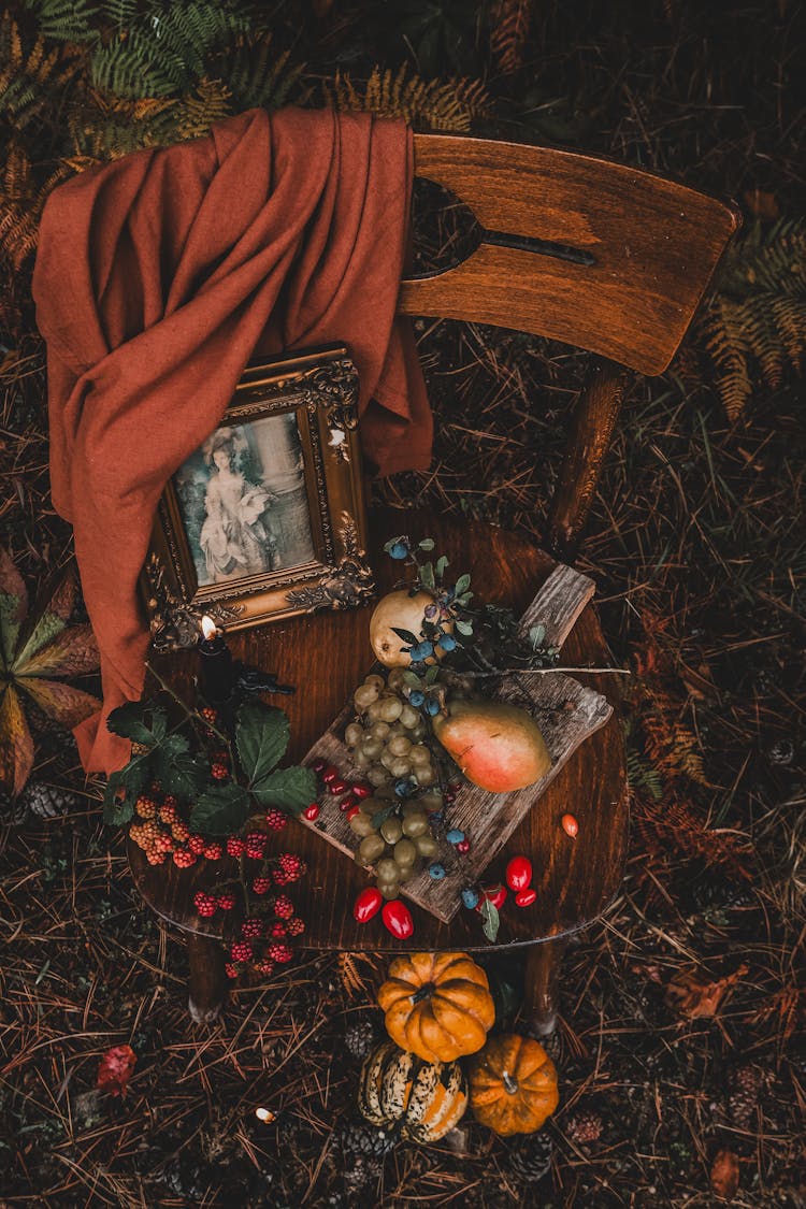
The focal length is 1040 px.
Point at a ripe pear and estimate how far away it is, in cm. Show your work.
Pixel: (493, 744)
Opposite edges: (437, 714), (545, 773)
Size in the image = √((545 - 437)² + (773 - 714)²) = 123 px
Real size ≈ 8.8 cm
Depth = focal length × real size / size in the image = 1040 × 8.8 / 123 = 74.4 cm
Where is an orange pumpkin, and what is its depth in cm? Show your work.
Pixel: (437, 1005)
Opposite edges: (389, 974), (486, 1037)
Size in the image = √((486 - 389)² + (1037 - 974)²) = 116 px
Real size ≈ 10.4 cm
Depth = focal length × real size / size in the image = 1040 × 10.4 / 116 = 93.2 cm
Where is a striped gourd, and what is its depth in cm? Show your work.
Pixel: (411, 1093)
Opposite edges: (361, 1073), (462, 1113)
Size in the image = √((462 - 361)² + (1113 - 1073)²) = 109 px
Real size ≈ 10.2 cm
Depth = focal length × real size / size in the image = 1040 × 10.2 / 109 = 97.3 cm
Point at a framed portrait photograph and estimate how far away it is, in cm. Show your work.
Pixel: (264, 505)
Opposite edges: (185, 646), (345, 348)
Size in the image = √((345 - 185)² + (646 - 348)²) = 338 px
Real size ≈ 26.2 cm
Depth = focal length × real size / size in the image = 1040 × 26.2 / 338 = 80.6 cm
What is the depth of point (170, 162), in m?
0.684
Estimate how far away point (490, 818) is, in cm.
78.4
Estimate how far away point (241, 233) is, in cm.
70.5
